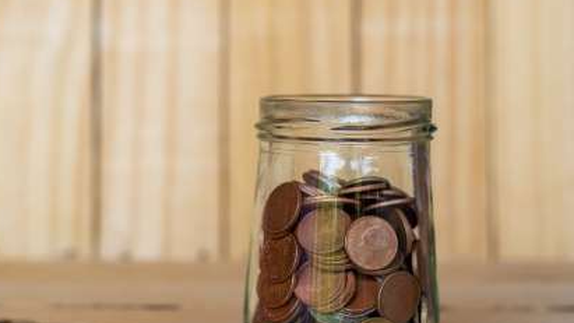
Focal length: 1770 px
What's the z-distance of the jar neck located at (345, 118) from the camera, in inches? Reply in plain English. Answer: The distance from the camera to the jar neck located at (345, 118) is 27.8 inches.
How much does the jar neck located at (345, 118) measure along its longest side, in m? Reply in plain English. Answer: The longest measurement of the jar neck located at (345, 118) is around 0.068 meters.
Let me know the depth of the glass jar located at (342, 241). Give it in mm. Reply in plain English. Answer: The distance from the camera to the glass jar located at (342, 241) is 682 millimeters.
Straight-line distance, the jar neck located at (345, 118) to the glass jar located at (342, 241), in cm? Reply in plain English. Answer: The jar neck located at (345, 118) and the glass jar located at (342, 241) are 5.4 centimeters apart.
